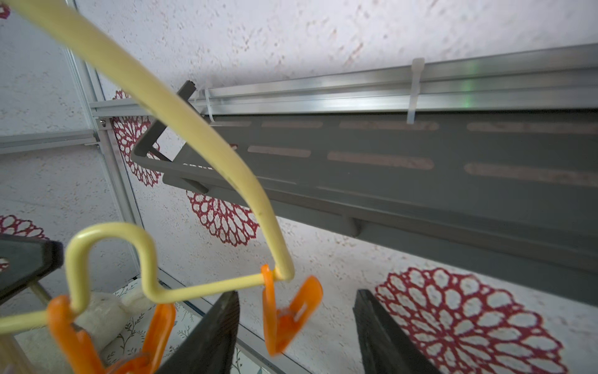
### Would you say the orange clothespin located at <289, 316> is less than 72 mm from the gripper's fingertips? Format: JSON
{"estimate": true}

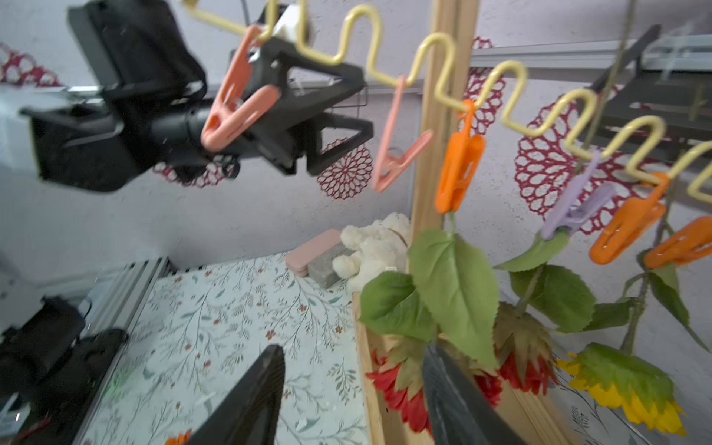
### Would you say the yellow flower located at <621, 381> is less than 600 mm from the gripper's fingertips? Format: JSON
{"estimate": true}

